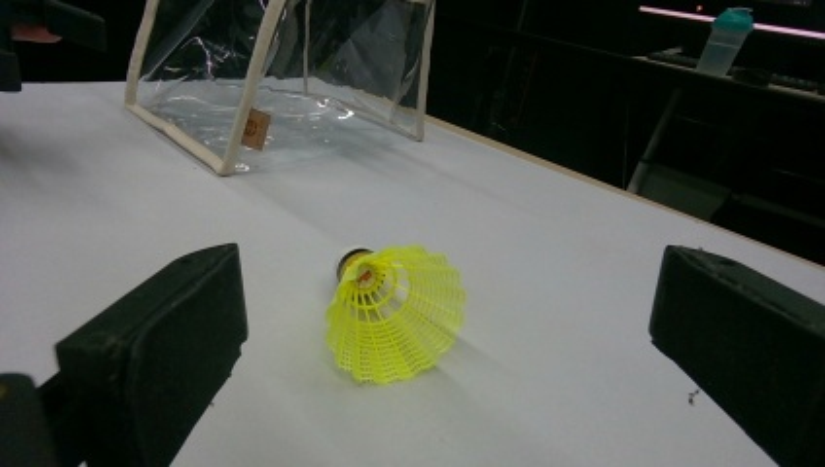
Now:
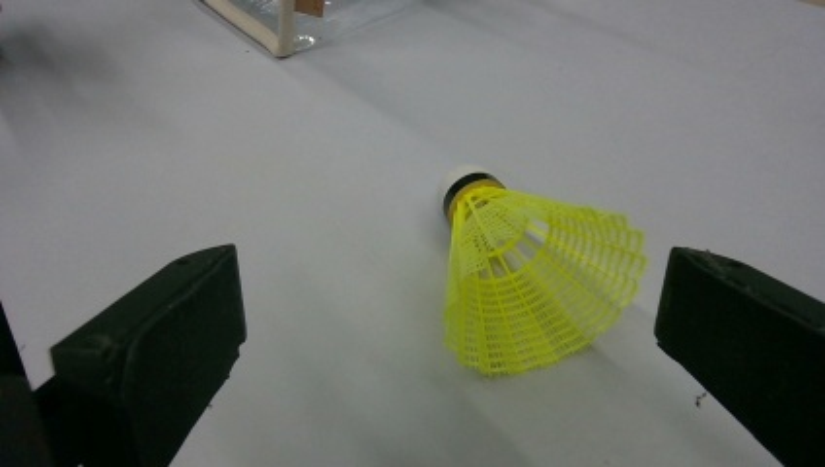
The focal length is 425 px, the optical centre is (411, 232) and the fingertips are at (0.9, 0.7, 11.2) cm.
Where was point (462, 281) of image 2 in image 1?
[346, 319]
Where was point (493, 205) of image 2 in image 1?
[373, 269]
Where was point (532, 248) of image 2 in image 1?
[399, 301]
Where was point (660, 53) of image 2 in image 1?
[504, 202]
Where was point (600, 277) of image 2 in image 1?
[441, 314]
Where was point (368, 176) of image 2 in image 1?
[281, 255]
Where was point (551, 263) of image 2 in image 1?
[412, 311]
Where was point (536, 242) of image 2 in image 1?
[402, 297]
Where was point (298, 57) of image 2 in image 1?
[236, 177]
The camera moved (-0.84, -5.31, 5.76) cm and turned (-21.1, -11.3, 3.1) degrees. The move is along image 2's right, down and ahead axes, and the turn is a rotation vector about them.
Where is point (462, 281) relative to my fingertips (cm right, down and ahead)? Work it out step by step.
Same point in image 1: (346, 319)
Lens distortion: small
Without the rotation = (346, 319) rotated by (21.1, 11.3, -3.1) degrees = (432, 161)
Shift in y = 161 - 281 = -120 px
Pixels from centre = 161 - 232 = -71 px
Depth = (focal length * move down - pixels from centre * move ahead) / shift = (425 * (-5.31) - (-71) * 5.76) / (-120) = (-2256.75 - (-408.96)) / (-120) = -1847.79 / (-120) = 15.4 cm
Right of the camera = (x - centre x) * depth / focal length = (462 - 411) * 15.4 / 425 = 1.8 cm
Down from the camera = (y - centre y) * depth / focal length = (281 - 232) * 15.4 / 425 = 1.8 cm
Offset = (right, down, depth) - fingertips = (1.8, 1.8, 15.4) - (0.9, 0.7, 11.2) = (0.9, 1.1, 4.2) cm
Between the fingers? no
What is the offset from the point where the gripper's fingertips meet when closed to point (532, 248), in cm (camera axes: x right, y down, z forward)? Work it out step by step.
Same point in image 1: (399, 301)
Lens distortion: small
Without the rotation = (399, 301) rotated by (21.1, 11.3, -3.1) degrees = (484, 140)
Shift in y = 140 - 248 = -108 px
Pixels from centre = 140 - 232 = -92 px
Depth = (focal length * move down - pixels from centre * move ahead) / shift = (425 * (-5.31) - (-92) * 5.76) / (-108) = (-2256.75 - (-529.92)) / (-108) = -1726.83 / (-108) = 16.0 cm
Right of the camera = (x - centre x) * depth / focal length = (532 - 411) * 16.0 / 425 = 4.6 cm
Down from the camera = (y - centre y) * depth / focal length = (248 - 232) * 16.0 / 425 = 0.6 cm
Offset = (right, down, depth) - fingertips = (4.6, 0.6, 16.0) - (0.9, 0.7, 11.2) = (3.7, -0.1, 4.8) cm
Between the fingers? no
